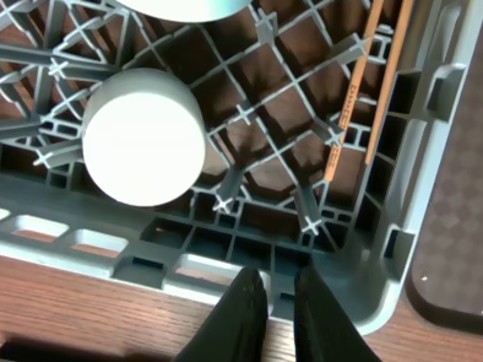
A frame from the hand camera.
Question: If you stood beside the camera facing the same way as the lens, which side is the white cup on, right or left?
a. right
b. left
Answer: b

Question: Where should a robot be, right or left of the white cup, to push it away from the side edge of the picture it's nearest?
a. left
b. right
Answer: a

